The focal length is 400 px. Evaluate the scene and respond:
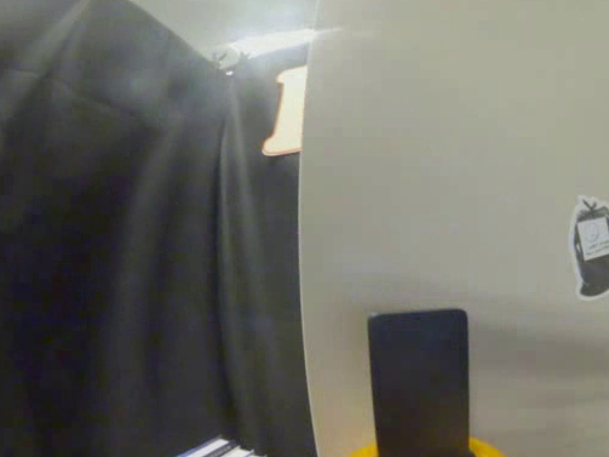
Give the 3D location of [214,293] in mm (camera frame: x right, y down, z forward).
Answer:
(-227, 173, 953)

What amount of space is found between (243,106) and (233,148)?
0.145 metres

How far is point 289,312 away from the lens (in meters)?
0.833

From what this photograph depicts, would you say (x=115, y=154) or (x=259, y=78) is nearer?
(x=115, y=154)

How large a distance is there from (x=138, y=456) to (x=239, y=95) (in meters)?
1.026

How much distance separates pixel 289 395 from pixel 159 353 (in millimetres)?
311

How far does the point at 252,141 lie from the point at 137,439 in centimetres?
81.7

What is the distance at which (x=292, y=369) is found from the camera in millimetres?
808

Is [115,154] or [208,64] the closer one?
[115,154]

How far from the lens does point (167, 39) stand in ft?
2.934

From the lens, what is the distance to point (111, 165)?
77.6 centimetres

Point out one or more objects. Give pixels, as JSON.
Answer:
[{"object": "white shoe cabinet door", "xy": [517, 166]}]

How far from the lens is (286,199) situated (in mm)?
893

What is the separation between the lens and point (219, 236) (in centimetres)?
94.7

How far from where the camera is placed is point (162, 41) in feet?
2.882

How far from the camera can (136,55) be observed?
2.639ft

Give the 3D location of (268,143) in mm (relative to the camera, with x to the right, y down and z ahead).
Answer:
(-96, -231, 936)
